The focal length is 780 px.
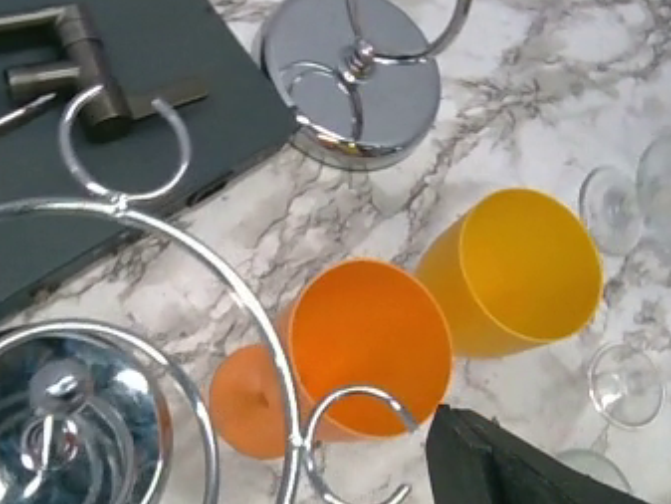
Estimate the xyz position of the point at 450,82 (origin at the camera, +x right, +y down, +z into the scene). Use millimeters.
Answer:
(90, -133, 652)

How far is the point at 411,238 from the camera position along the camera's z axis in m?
0.590

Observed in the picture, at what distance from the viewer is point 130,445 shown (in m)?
0.446

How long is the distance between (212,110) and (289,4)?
13.2cm

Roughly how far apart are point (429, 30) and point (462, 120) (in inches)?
3.18

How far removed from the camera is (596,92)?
2.322ft

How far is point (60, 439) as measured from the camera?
0.428 meters

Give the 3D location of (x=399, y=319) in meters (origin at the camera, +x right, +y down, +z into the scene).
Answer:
(0.032, 0.035, 0.402)

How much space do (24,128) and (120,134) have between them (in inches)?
2.23

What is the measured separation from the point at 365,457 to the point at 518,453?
41.7 cm

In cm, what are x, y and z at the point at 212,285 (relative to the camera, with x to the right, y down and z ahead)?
(-8.3, 2.3, 51.8)

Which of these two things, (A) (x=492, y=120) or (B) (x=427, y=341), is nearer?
(B) (x=427, y=341)

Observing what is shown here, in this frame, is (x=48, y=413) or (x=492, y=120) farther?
(x=492, y=120)

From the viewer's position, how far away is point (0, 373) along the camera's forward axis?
42.9cm

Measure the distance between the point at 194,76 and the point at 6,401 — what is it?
8.84 inches

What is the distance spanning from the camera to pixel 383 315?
1.333 ft

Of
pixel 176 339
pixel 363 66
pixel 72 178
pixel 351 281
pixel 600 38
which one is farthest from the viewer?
pixel 600 38

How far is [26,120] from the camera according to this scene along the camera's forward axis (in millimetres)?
456

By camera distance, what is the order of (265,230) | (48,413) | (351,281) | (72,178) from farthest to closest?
(265,230) → (72,178) → (48,413) → (351,281)

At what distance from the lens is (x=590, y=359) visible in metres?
0.615

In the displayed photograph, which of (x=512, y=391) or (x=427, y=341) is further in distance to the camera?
(x=512, y=391)

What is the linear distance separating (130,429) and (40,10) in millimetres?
255

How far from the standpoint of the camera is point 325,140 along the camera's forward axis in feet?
1.870
